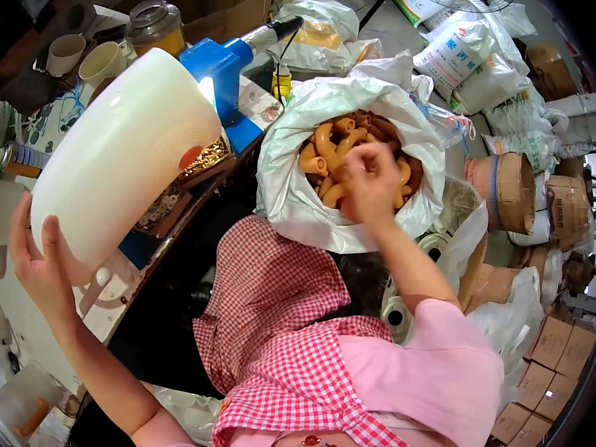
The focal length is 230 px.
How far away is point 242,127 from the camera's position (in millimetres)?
394

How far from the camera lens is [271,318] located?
1.432 feet

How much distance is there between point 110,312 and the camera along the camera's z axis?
0.333 m

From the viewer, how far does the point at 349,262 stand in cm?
72.3

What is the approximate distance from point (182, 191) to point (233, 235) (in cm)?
19.0

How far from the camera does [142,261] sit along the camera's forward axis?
0.353 meters

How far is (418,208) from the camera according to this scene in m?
0.454

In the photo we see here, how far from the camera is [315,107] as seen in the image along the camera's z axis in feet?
1.107

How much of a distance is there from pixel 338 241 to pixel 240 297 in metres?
0.264

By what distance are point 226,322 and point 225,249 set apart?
17.3 cm

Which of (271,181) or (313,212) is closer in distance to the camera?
(271,181)

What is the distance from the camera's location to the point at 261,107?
41.4 centimetres

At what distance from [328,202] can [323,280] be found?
0.545ft

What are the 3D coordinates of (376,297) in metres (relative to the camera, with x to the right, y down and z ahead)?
(0.232, 0.212, 0.621)

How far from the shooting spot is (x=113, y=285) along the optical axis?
1.108 ft

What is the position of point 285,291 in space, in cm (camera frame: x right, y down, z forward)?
(-2.5, 14.5, 47.5)

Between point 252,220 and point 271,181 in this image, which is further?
point 252,220

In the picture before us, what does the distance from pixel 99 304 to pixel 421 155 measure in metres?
0.739

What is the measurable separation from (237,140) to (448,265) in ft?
2.379

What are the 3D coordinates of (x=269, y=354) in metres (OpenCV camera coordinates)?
(-0.038, 0.187, 0.288)
